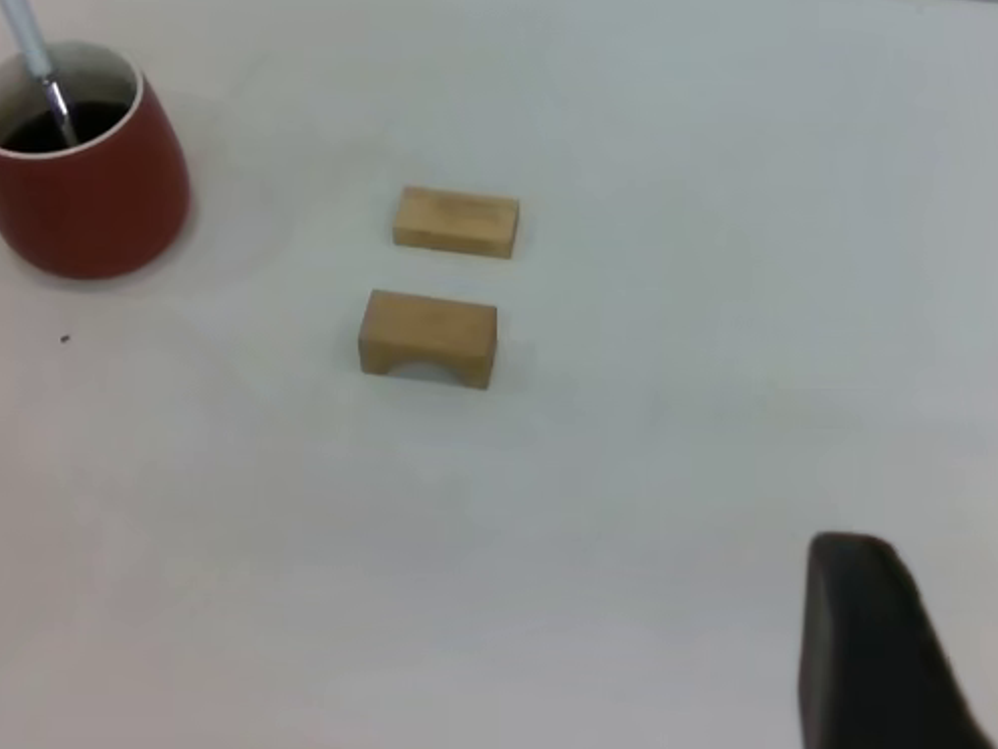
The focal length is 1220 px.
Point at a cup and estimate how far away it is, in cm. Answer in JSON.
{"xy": [81, 190], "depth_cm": 54.2}
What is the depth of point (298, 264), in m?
0.607
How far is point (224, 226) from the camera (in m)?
0.618
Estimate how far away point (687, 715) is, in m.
0.483
